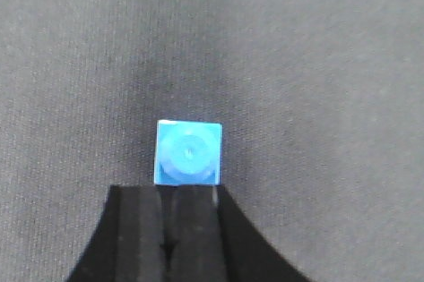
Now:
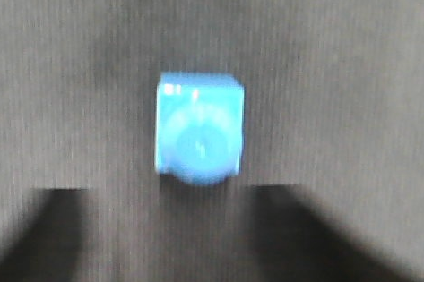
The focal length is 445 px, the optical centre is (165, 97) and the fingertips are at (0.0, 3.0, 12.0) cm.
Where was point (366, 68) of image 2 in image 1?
[314, 128]
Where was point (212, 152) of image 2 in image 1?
[198, 156]
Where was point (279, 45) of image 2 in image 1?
[248, 109]
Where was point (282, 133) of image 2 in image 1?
[254, 178]
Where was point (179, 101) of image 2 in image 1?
[173, 125]
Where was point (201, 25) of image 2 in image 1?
[191, 92]
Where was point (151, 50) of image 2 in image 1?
[153, 109]
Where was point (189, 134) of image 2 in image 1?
[180, 143]
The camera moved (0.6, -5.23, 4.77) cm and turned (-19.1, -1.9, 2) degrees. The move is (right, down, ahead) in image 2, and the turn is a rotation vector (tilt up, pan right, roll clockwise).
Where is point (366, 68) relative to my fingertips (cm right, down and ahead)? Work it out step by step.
Same point in image 1: (314, 128)
Lens distortion: small
Without the rotation = (314, 128) rotated by (19.1, 1.9, -2) degrees = (335, -30)
Parallax in y = -30 − 68 = -98 px
Pixels from centre = -30 − 97 = -127 px
Depth = (focal length × move down − pixels from centre × move ahead) ÷ parallax = (445 × (-5.23) − (-127) × 4.77) ÷ (-98) = (-2327.35 − (-605.79)) ÷ (-98) = -1721.56 ÷ (-98) = 17.6 cm
Right of the camera = (x − centre x) × depth ÷ focal length = (366 − 165) × 17.6 ÷ 445 = 7.9 cm
Down from the camera = (y − centre y) × depth ÷ focal length = (68 − 97) × 17.6 ÷ 445 = -1.1 cm
Offset = (right, down, depth) − fingertips = (7.9, -1.1, 17.6) − (0.0, 3.0, 12.0) = (7.9, -4.1, 5.6) cm
Would the fingertips close on that exact spot? no
